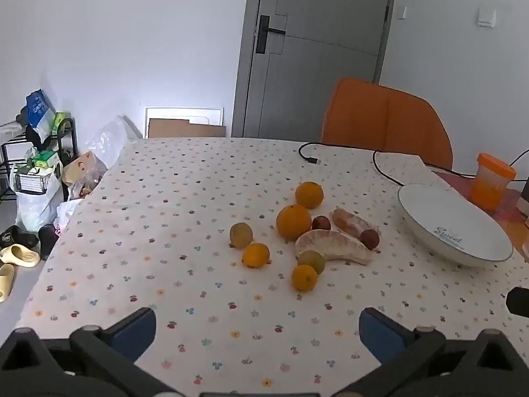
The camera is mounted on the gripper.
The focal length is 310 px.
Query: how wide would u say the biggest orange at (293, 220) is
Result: 0.043 metres
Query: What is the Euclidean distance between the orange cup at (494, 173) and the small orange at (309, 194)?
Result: 0.455 metres
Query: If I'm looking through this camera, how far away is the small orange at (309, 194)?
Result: 0.416 metres
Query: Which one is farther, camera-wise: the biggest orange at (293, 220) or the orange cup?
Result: the orange cup
